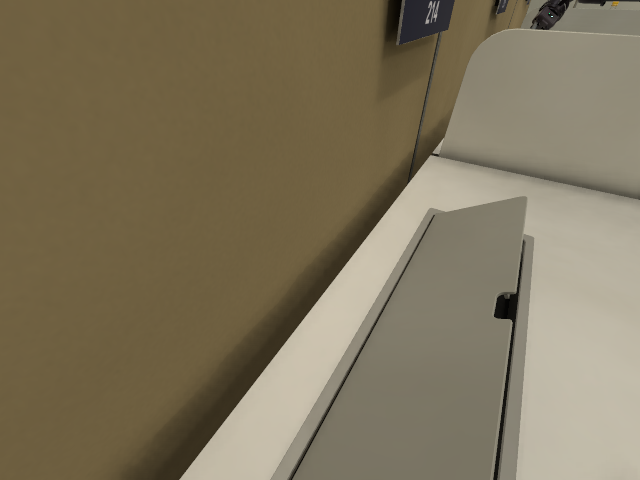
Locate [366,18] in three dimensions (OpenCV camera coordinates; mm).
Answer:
(41, -197, 262)

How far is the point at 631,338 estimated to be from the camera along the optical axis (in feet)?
0.888

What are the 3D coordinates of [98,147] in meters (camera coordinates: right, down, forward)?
(-0.088, -0.037, 0.118)

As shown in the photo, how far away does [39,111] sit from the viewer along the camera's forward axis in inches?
3.92

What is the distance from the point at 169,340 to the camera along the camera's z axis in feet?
0.611

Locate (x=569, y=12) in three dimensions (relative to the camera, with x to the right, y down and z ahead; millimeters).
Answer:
(1089, -993, 1289)

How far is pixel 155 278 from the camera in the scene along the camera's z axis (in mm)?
162

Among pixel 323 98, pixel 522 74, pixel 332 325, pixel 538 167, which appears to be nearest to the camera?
pixel 323 98

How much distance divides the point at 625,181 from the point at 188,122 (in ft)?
2.029

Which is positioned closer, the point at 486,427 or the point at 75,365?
the point at 75,365

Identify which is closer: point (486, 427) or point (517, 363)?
point (486, 427)

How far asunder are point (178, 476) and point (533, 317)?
13.84 inches

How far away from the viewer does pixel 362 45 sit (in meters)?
0.272

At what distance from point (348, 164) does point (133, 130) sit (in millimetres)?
239

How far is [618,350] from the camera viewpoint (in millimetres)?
262

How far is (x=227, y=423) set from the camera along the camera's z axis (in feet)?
0.713

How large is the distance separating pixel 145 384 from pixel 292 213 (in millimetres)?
162

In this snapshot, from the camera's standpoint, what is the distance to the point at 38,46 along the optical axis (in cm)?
9.4

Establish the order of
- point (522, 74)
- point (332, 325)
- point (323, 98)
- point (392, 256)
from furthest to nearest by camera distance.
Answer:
point (522, 74) > point (392, 256) > point (332, 325) > point (323, 98)

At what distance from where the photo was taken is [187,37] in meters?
0.134

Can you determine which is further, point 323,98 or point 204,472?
point 323,98

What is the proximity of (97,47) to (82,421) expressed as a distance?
175 mm

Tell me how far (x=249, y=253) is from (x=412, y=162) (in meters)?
0.484
